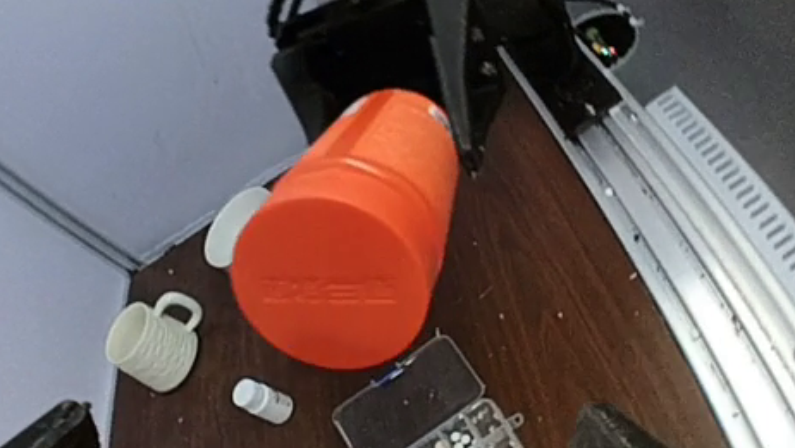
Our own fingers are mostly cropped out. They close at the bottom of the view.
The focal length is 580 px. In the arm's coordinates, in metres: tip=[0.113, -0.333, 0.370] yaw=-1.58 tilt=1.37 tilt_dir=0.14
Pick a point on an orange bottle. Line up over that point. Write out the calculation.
Orange bottle: at (336, 269)
Going straight down, the gripper lands: below the image
Gap right in the image ~ -0.005 m
Gap up in the image ~ 0.049 m
Image right, in the arm's axes = (cos(yaw), sin(yaw)) = (cos(-1.58), sin(-1.58)) = (-0.009, -1.000)
Image up, in the arm's axes = (-sin(yaw), cos(yaw)) = (1.000, -0.009)
Move = gap right * image right + gap up * image up = -0.005 * (-0.009, -1.000) + 0.049 * (1.000, -0.009) = (0.049, 0.005) m
New position = tip + move = (0.113, -0.333) + (0.049, 0.005) = (0.162, -0.328) m
Distance to move = sqrt(0.049**2 + 0.005**2) = 0.049 m
Lined up before the move (within 0.02 m)? 0.049 >= 0.02, so no
